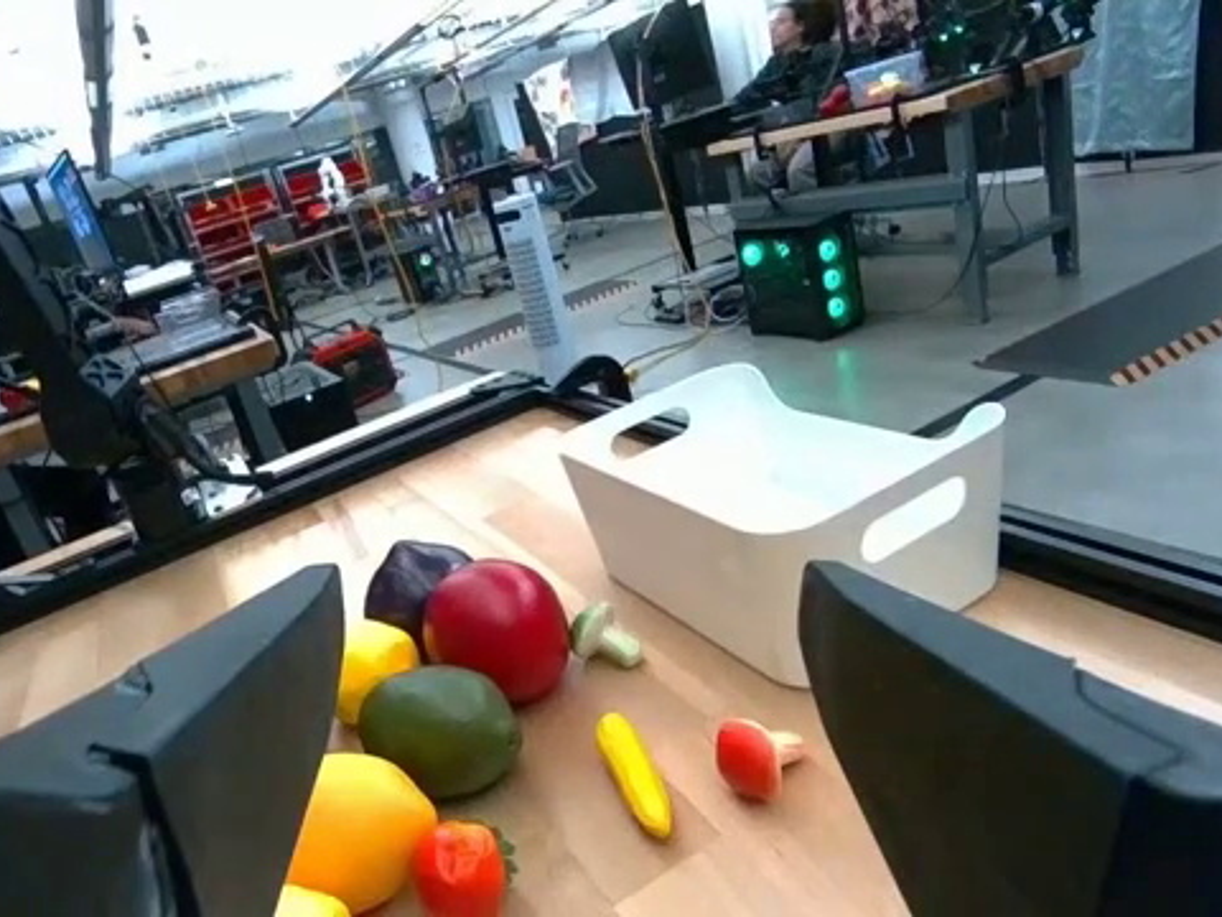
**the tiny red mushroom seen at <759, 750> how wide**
2 centimetres

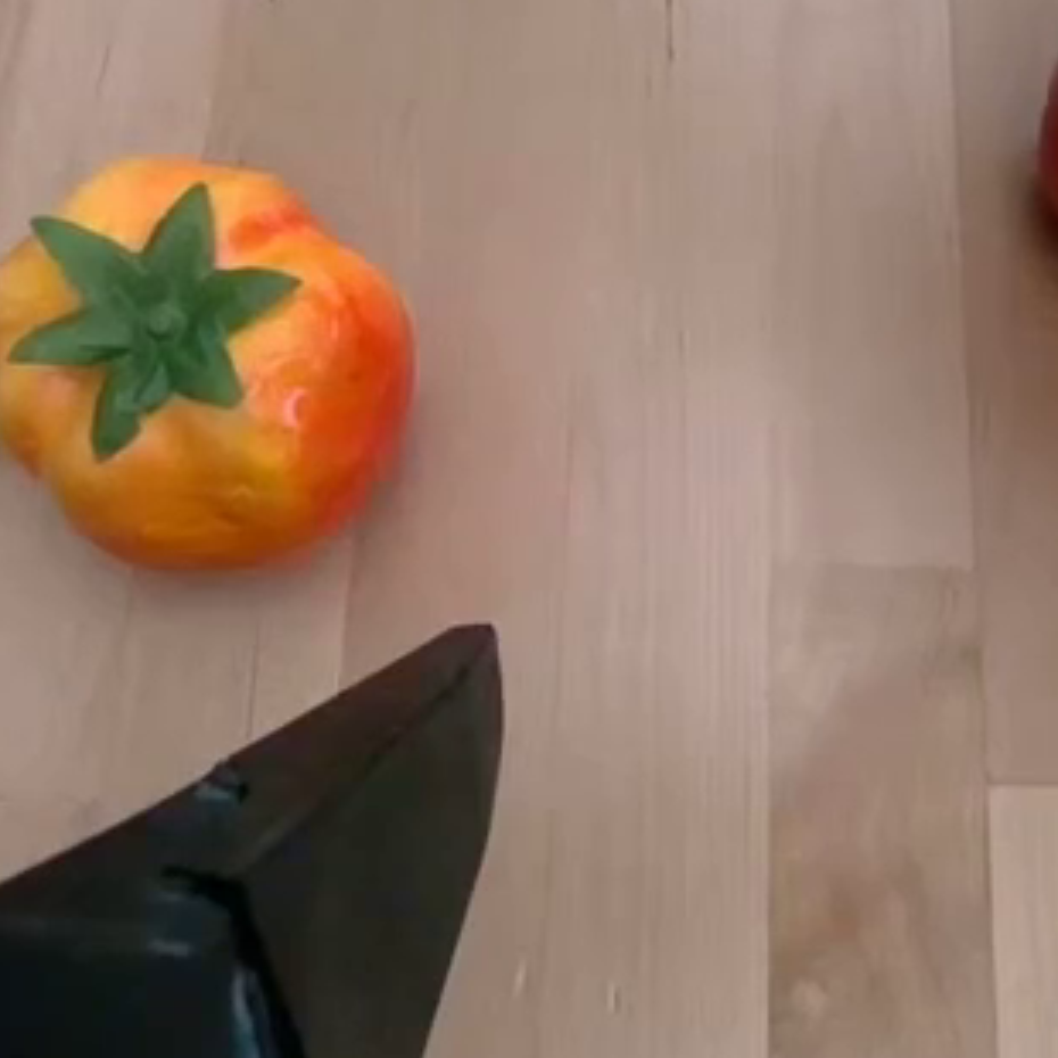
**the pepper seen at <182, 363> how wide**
7 centimetres

